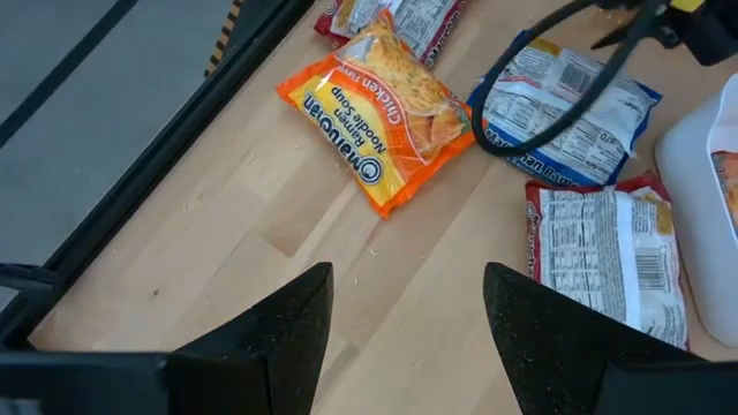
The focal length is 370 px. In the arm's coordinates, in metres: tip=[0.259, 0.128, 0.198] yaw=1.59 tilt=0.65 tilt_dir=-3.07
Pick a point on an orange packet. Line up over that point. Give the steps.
Orange packet: pixel (388, 114)
Where the gripper would land: (396, 309)
Error right in the image ≈ -0.004 m
Error up in the image ≈ 0.151 m
Image right, in the arm's axes = (cos(yaw), sin(yaw)) = (cos(1.59), sin(1.59)) = (-0.019, 1.000)
Image up, in the arm's axes = (-sin(yaw), cos(yaw)) = (-1.000, -0.019)
Move = error right * image right + error up * image up = -0.004 * (-0.019, 1.000) + 0.151 * (-1.000, -0.019) = (-0.151, -0.007) m
Target = tip + move = (0.259, 0.128) + (-0.151, -0.007) = (0.108, 0.121) m
Length of the move = sqrt((-0.151)^2 + (-0.007)^2) = 0.151 m
Lined up to begin with (within 0.02 m)? 0.151 >= 0.02, so no
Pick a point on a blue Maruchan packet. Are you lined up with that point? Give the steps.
Blue Maruchan packet: pixel (544, 81)
Where the gripper would land: (396, 309)
Error right in the image ≈ 0.133 m
Error up in the image ≈ 0.190 m
Image right, in the arm's axes = (cos(yaw), sin(yaw)) = (cos(1.59), sin(1.59)) = (-0.019, 1.000)
Image up, in the arm's axes = (-sin(yaw), cos(yaw)) = (-1.000, -0.019)
Move = error right * image right + error up * image up = 0.133 * (-0.019, 1.000) + 0.190 * (-1.000, -0.019) = (-0.193, 0.129) m
Target = tip + move = (0.259, 0.128) + (-0.193, 0.129) = (0.066, 0.257) m
Length of the move = sqrt((-0.193)^2 + 0.129^2) = 0.232 m
Lined up (within 0.02 m)? 0.232 >= 0.02, so no
